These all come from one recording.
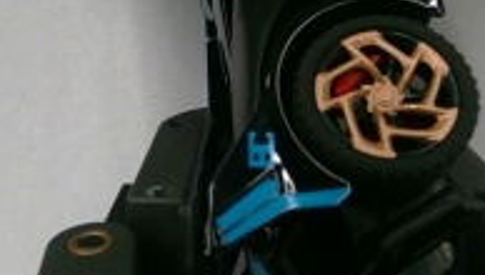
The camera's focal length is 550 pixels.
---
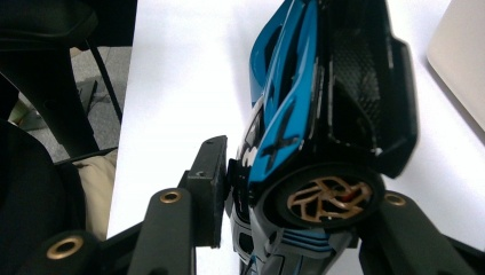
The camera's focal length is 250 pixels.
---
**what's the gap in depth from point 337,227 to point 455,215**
about 103 mm

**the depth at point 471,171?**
about 185 mm

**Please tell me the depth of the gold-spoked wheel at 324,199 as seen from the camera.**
about 59 mm

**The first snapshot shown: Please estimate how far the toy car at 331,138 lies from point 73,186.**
about 85 mm

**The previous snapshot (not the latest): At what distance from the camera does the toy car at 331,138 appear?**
about 66 mm

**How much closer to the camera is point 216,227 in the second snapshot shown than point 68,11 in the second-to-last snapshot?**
81 mm

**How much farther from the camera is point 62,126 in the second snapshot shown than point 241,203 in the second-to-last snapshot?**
365 mm

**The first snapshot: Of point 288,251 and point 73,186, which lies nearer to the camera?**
point 288,251

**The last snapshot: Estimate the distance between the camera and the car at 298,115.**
about 53 mm

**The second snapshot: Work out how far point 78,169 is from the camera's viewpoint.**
about 328 mm

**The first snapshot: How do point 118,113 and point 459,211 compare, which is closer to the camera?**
point 459,211

